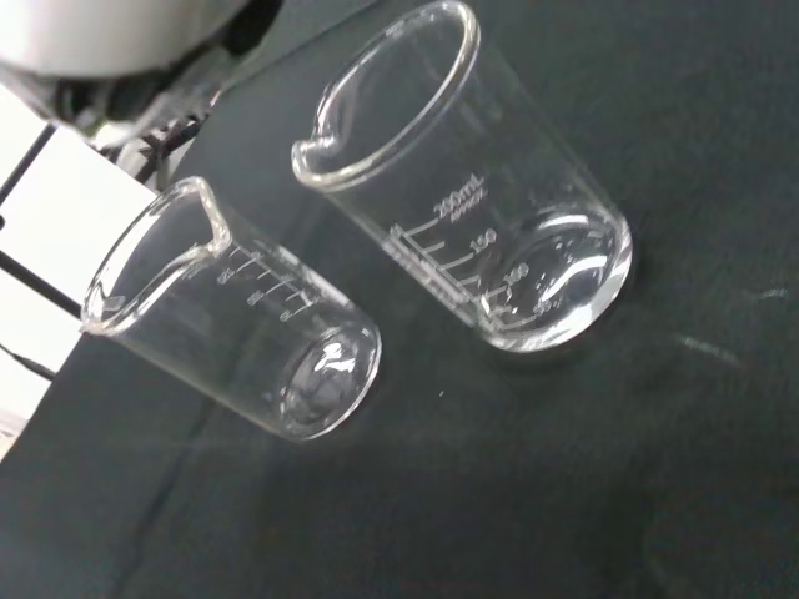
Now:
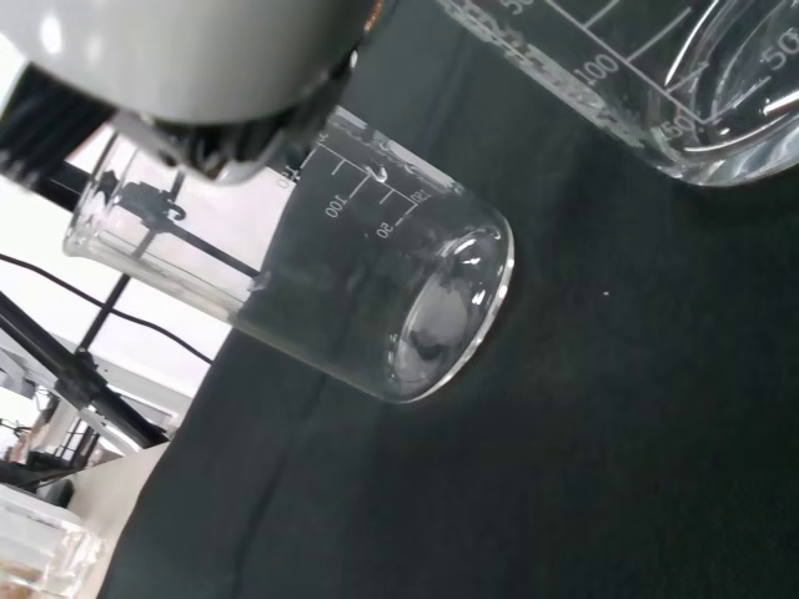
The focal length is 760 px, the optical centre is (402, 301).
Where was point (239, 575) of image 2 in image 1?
[135, 556]
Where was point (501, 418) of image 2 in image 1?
[372, 459]
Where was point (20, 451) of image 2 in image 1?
out of view
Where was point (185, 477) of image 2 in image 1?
[40, 473]
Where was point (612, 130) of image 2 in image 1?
[458, 312]
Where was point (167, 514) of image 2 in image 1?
[23, 505]
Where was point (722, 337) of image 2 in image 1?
[503, 432]
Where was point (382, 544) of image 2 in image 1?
[282, 534]
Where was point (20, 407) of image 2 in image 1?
out of view
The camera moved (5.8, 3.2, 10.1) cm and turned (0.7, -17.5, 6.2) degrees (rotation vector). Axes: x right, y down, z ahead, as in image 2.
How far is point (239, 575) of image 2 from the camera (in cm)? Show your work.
Match in image 1: (135, 556)
Lens distortion: small
Without the rotation = (135, 556) rotated by (-0.7, 17.5, -6.2) degrees = (404, 567)
Shift in x = 404 - 239 = 165 px
Pixels from centre = 404 - 402 = 2 px
Depth = (focal length * move right - pixels from centre * move ahead) / shift = (760 * 5.8 - 2 * 10.1) / 165 = (4408 - 20.2) / 165 = 4387.8 / 165 = 26.6 cm
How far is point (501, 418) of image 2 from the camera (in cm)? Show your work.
Match in image 1: (372, 459)
Lens distortion: small
Without the rotation = (372, 459) rotated by (-0.7, 17.5, -6.2) degrees = (628, 465)
Shift in x = 628 - 501 = 127 px
Pixels from centre = 628 - 402 = 226 px
Depth = (focal length * move right - pixels from centre * move ahead) / shift = (760 * 5.8 - 226 * 10.1) / 127 = (4408 - 2282.6) / 127 = 2125.4 / 127 = 16.7 cm
